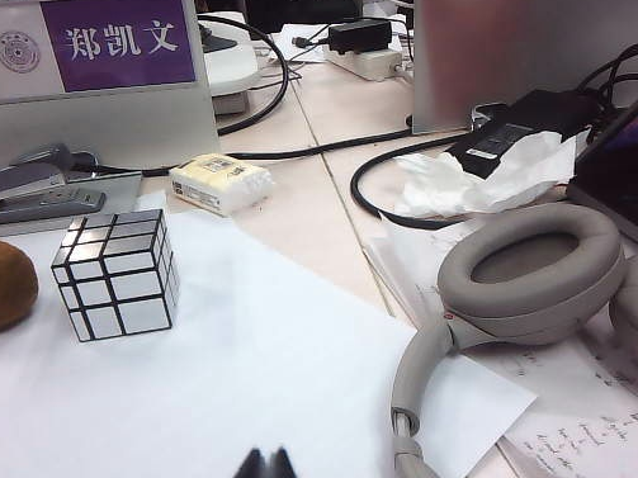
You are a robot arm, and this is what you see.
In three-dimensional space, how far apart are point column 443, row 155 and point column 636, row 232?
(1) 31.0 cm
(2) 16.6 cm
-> 2
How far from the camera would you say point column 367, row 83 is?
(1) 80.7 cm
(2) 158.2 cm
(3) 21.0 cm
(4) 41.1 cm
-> 1
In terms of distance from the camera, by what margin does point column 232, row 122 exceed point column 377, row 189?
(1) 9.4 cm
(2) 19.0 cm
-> 2
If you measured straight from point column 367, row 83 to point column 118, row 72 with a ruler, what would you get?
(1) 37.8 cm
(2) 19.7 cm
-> 1
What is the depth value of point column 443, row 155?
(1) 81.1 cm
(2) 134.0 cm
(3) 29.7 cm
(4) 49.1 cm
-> 4
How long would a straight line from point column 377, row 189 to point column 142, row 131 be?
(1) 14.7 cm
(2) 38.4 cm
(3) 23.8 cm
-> 3
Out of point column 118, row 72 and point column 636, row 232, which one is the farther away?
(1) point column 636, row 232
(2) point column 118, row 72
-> 2
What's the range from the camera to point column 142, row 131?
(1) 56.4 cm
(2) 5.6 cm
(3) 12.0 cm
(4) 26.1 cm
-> 1
